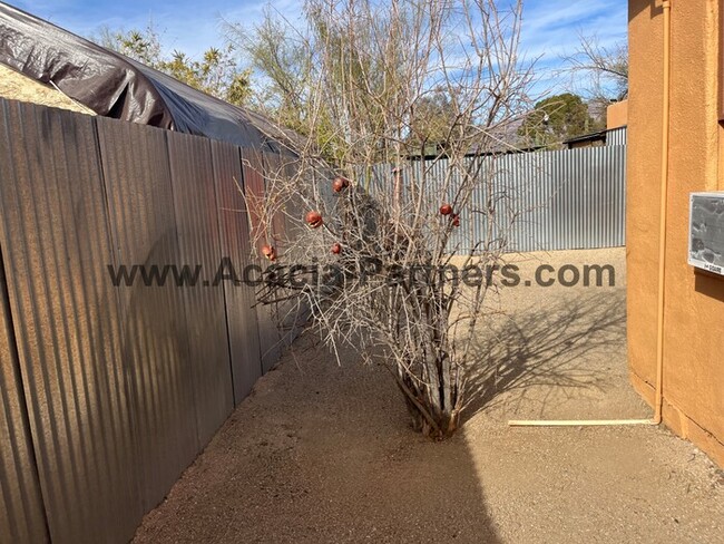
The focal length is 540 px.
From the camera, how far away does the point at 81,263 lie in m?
2.38

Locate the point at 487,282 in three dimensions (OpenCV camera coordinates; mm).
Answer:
(842, 71, 3625)

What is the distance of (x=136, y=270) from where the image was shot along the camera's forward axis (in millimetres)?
2867

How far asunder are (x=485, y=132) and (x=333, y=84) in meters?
1.07

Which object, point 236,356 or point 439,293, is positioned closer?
point 439,293

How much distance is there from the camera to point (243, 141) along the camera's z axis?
641 cm

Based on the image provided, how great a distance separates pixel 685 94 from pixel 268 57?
8541mm

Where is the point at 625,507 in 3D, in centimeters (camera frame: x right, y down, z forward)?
(138, 123, 282)

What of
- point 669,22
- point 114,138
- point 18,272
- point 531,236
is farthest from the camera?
point 531,236

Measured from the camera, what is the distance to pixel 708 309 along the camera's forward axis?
307cm

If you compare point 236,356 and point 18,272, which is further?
point 236,356

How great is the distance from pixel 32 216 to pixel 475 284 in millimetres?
2569

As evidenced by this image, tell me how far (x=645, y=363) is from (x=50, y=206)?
13.0 ft

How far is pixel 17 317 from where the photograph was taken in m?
1.97

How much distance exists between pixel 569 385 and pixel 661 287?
124 cm

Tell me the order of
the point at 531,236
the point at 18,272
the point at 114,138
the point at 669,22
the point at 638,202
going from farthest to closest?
the point at 531,236, the point at 638,202, the point at 669,22, the point at 114,138, the point at 18,272

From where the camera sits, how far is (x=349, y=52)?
11.3 ft

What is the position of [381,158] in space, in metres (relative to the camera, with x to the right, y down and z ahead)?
(0.13, -0.74, 3.54)

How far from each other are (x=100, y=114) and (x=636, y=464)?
4.47 m

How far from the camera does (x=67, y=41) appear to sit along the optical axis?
4.30m

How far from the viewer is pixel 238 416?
434 cm

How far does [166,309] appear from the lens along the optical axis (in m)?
3.22

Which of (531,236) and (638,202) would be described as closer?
(638,202)
